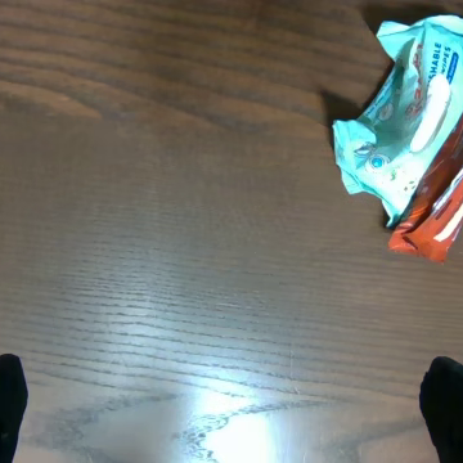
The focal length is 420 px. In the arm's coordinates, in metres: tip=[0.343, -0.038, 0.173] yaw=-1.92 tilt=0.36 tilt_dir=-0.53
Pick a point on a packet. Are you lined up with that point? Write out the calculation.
Packet: at (444, 50)
Going straight down, the gripper lands at: (199, 254)
Gap right in the image ≈ 0.131 m
Gap up in the image ≈ 0.121 m
Image right, in the arm's axes = (cos(yaw), sin(yaw)) = (cos(-1.92), sin(-1.92)) = (-0.342, -0.940)
Image up, in the arm's axes = (-sin(yaw), cos(yaw)) = (0.940, -0.342)
Move = gap right * image right + gap up * image up = 0.131 * (-0.342, -0.940) + 0.121 * (0.940, -0.342) = (0.069, -0.165) m
Target = tip + move = (0.343, -0.038) + (0.069, -0.165) = (0.412, -0.203) m
Length of the move = sqrt(0.069^2 + (-0.165)^2) = 0.179 m
Lined up (within 0.02 m)? 0.179 >= 0.02, so no
